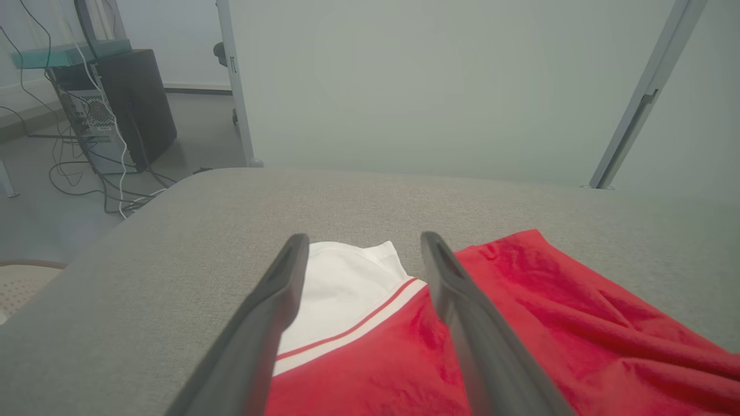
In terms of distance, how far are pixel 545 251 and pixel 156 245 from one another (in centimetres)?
41.2

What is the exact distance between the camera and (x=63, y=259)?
0.840 metres

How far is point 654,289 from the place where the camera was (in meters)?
0.274

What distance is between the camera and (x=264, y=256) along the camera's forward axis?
296 mm

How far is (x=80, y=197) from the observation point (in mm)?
1117

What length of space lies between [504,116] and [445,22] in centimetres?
26.6

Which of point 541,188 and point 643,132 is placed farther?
point 643,132

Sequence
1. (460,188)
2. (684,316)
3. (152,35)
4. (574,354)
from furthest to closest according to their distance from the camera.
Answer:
1. (152,35)
2. (460,188)
3. (684,316)
4. (574,354)

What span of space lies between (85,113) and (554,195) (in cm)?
164.4

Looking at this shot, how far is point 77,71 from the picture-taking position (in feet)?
3.284

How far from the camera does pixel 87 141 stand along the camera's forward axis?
45.75 inches

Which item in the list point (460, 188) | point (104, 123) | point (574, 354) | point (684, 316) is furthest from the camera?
point (104, 123)

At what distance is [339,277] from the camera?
255 mm

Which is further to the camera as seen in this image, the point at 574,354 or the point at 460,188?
the point at 460,188

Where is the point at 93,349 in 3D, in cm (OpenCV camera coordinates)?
(-21.9, 10.2, 21.3)

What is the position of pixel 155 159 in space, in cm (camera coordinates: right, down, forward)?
(-110.3, -31.7, 143.3)

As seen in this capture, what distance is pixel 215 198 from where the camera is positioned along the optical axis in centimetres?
40.5

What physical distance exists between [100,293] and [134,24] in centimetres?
337.8

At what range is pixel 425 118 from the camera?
28.91 inches

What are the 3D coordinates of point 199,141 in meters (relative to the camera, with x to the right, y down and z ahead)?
(-1.031, -0.484, 1.695)

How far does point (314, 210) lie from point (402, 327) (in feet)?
0.687

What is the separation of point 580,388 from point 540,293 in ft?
0.309

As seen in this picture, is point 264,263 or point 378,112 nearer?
point 264,263
